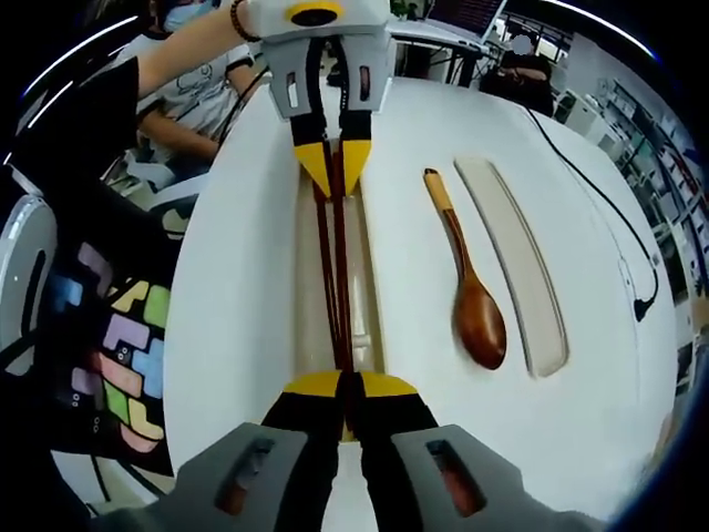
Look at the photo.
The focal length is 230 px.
The seated person near <197, 93> lies at roughly 0.394 meters from the camera.
As far as I can tell, the wooden spoon near <471, 288> is 0.155 meters from the camera.
Of the long cream cutlery case near <368, 299> and the spot at <276, 221>, the shallower in depth is the long cream cutlery case near <368, 299>.
From where the picture was taken, the spot at <414, 231> is about 0.185 meters away.
The estimated depth of the spot at <476, 159> from the camera is 0.234 meters.
